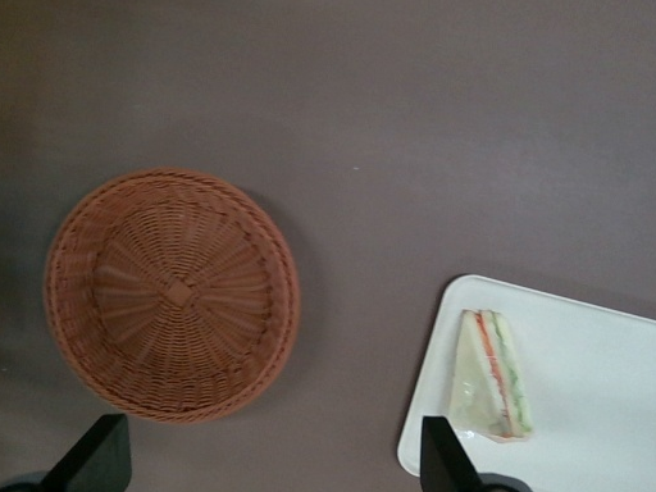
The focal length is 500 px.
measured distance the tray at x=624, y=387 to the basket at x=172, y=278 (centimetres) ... 56.4
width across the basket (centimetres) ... 29.5
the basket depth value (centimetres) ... 59.5
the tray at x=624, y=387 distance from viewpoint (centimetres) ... 60.2
